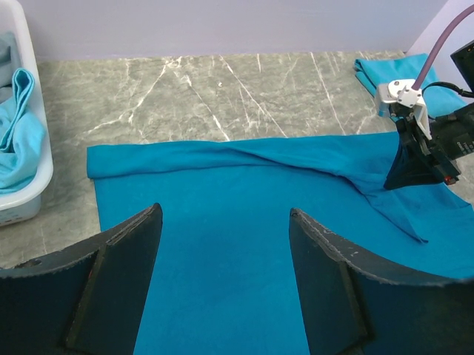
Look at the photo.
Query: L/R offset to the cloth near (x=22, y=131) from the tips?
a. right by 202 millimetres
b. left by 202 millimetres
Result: b
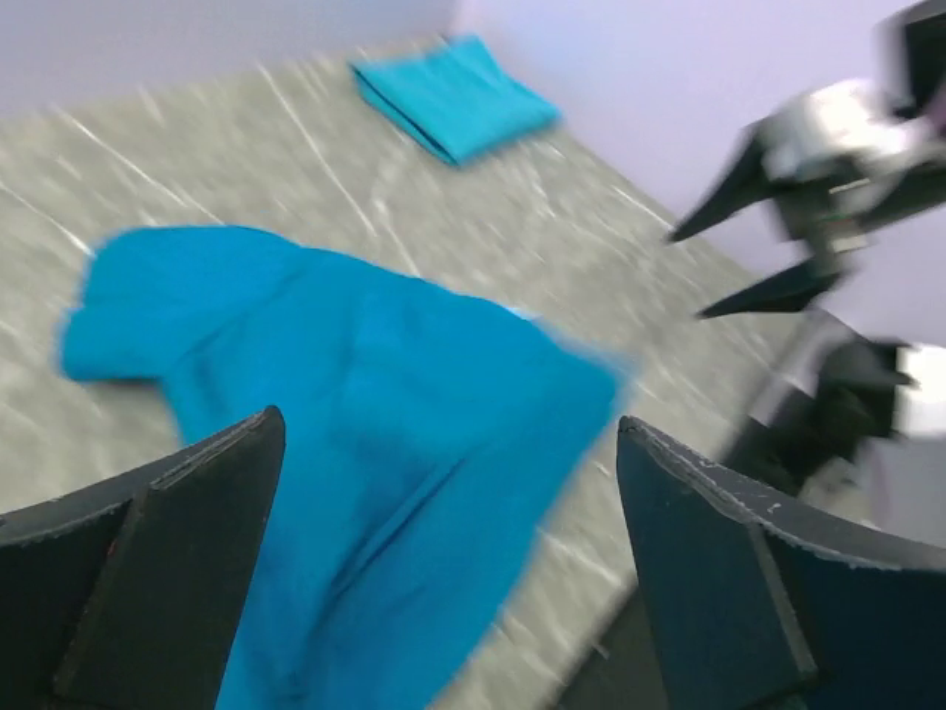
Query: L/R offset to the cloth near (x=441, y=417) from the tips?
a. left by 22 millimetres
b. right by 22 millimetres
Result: a
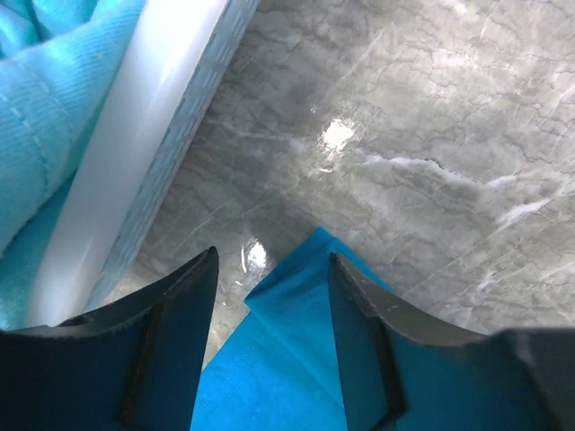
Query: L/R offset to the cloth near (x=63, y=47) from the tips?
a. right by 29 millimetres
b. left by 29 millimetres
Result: b
